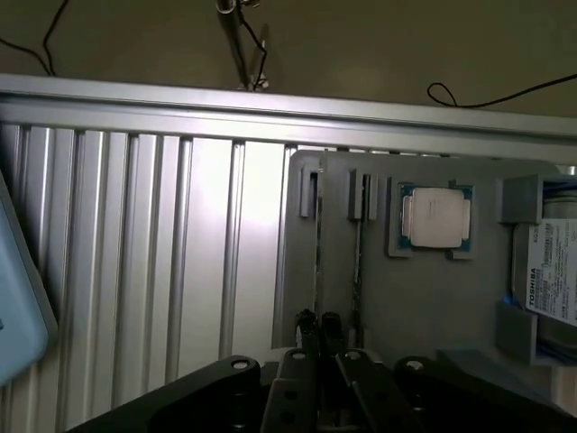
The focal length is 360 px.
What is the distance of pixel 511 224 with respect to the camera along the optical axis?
0.854 ft

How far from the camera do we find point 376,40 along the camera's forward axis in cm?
112.7

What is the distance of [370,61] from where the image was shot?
112.3cm

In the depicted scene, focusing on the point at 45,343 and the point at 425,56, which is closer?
the point at 45,343

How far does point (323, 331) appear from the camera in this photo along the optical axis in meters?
0.137

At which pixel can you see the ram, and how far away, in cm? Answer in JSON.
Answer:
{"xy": [317, 253], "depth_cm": 25.5}

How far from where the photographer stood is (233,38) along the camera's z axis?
1.656 feet

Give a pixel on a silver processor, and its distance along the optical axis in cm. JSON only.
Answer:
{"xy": [435, 217], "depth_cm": 24.9}

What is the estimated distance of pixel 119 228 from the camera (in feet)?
0.861

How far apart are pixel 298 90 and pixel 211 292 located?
3.170ft

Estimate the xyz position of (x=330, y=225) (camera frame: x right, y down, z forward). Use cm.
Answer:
(3.1, 0.3, 25.9)

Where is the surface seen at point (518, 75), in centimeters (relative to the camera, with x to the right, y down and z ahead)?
(74.8, -47.1, 113.7)

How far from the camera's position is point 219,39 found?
3.662ft

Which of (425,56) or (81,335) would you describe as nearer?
(81,335)

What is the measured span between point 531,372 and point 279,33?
1.124 metres

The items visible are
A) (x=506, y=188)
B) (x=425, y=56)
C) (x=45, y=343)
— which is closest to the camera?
(x=45, y=343)

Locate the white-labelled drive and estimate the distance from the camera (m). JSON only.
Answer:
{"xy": [552, 279], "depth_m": 0.218}

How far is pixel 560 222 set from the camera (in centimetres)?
21.4

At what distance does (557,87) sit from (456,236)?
1.252m

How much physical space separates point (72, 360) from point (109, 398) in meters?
0.039
